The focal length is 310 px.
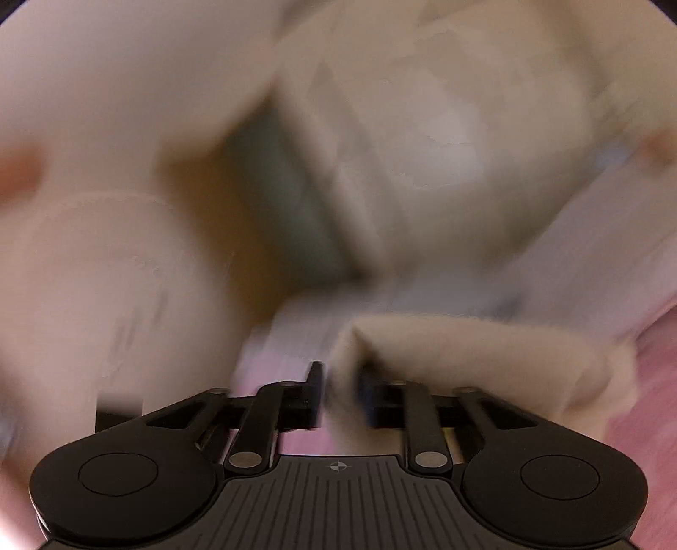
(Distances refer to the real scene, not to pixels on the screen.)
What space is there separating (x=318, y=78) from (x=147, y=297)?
527 mm

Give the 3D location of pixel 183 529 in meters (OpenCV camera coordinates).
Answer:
(-0.025, 0.039, 0.037)

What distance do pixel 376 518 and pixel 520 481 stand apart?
3.0 cm

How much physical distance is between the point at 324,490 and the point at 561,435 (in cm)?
5.8

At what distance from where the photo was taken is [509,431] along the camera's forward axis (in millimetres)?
62

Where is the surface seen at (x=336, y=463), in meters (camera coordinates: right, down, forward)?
(0.001, 0.034, 0.058)

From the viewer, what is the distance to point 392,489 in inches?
1.95

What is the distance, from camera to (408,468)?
0.185 feet

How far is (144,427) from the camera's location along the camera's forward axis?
6.2 centimetres

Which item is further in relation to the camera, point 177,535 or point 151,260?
point 151,260

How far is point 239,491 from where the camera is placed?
48 millimetres

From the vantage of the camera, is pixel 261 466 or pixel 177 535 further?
pixel 261 466

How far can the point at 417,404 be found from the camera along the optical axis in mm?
82

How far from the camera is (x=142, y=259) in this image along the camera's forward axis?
0.492 metres

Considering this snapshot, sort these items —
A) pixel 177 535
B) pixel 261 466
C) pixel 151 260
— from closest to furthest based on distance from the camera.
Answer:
pixel 177 535 < pixel 261 466 < pixel 151 260

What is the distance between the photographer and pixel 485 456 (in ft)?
0.182

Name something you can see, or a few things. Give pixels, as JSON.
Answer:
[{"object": "pink bedspread", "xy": [652, 381]}, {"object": "cream fleece garment", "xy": [487, 351]}]
